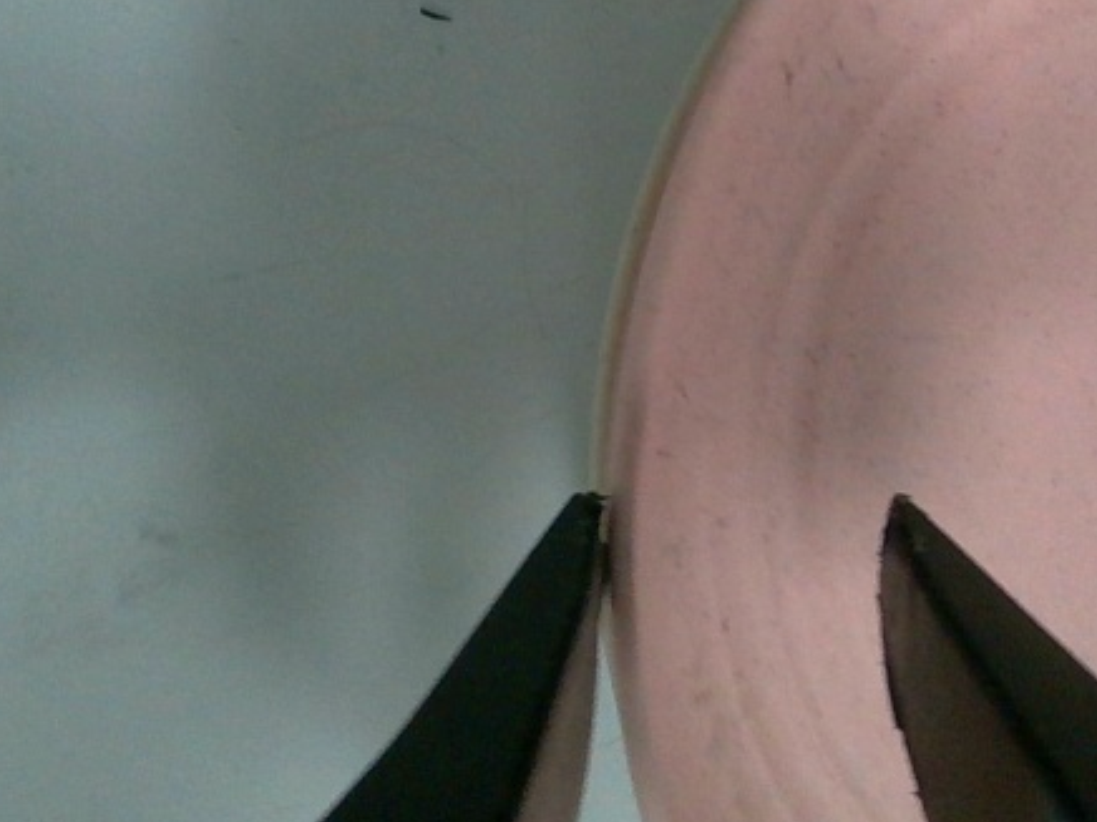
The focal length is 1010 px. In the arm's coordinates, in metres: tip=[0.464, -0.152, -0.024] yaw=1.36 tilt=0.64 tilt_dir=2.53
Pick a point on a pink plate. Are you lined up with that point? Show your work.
Pink plate: pixel (1037, 232)
Going straight down, the gripper lands at: (667, 481)
Gap right in the picture ≈ 0.065 m
Gap up in the picture ≈ 0.034 m
Picture right, in the arm's axes = (cos(yaw), sin(yaw)) = (cos(1.36), sin(1.36)) = (0.209, 0.978)
Picture up, in the arm's axes = (-sin(yaw), cos(yaw)) = (-0.978, 0.209)
Move = gap right · picture right + gap up · picture up = 0.065 · (0.209, 0.978) + 0.034 · (-0.978, 0.209) = (-0.020, 0.071) m
New position = tip + move = (0.464, -0.152) + (-0.020, 0.071) = (0.444, -0.081) m
Length of the move = √((-0.020)² + 0.071²) = 0.074 m
Lined up (within 0.02 m)? 0.074 ≥ 0.02, so no
